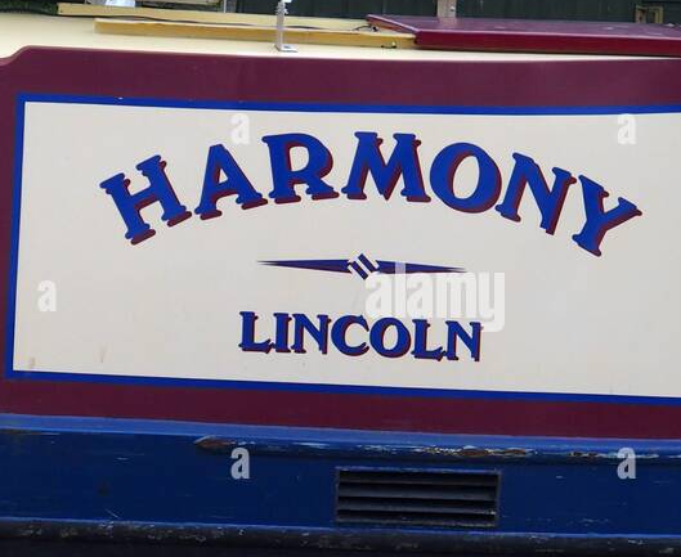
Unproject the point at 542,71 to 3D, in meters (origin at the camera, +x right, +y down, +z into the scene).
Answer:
(0.64, -0.65, 14.57)

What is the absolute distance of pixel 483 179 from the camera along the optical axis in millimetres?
14650

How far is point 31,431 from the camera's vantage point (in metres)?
14.4

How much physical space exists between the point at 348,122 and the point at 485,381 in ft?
3.12

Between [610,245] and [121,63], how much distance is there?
5.47ft

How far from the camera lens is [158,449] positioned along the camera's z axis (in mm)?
14508

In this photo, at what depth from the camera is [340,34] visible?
612 inches

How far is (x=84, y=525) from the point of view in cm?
1453

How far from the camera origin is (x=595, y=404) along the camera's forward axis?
48.8 feet

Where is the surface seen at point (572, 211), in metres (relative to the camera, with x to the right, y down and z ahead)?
(0.74, -0.21, 14.70)

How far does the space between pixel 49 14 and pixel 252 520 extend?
2.71m

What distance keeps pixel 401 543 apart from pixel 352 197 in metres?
1.12

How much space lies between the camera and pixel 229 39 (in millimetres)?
15370

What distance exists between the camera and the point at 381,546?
1474cm

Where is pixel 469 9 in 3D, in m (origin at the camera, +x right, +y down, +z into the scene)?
(0.57, -1.18, 20.36)

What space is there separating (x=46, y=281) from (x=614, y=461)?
6.20 feet

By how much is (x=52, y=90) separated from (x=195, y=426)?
1.15m

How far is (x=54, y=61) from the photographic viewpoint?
47.5ft
